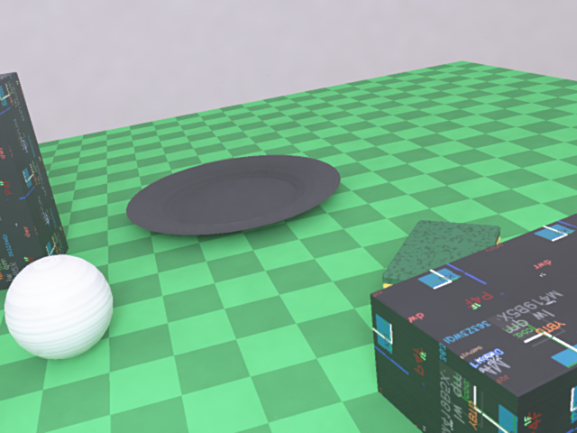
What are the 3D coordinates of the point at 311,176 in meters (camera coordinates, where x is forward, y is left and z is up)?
(0.614, -0.024, 0.042)

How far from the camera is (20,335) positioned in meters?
0.345

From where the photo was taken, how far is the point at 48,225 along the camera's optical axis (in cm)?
49.6

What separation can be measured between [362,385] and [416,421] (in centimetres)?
4.1

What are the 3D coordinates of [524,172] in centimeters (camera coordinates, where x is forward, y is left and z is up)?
(57.9, -22.6, 4.2)

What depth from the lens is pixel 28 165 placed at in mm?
471

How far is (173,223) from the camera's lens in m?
0.542

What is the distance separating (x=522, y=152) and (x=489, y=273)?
1.243 ft

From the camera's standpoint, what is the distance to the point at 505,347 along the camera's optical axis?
0.241 meters

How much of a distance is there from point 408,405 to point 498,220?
0.807 feet

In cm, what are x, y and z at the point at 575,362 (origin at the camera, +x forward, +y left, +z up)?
(22.8, -10.8, -5.5)

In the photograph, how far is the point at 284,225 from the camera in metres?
0.534

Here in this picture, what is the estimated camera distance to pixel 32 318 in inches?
13.35

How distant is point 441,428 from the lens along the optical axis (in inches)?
10.56

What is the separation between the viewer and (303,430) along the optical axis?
0.967ft

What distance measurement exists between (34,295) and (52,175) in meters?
0.488
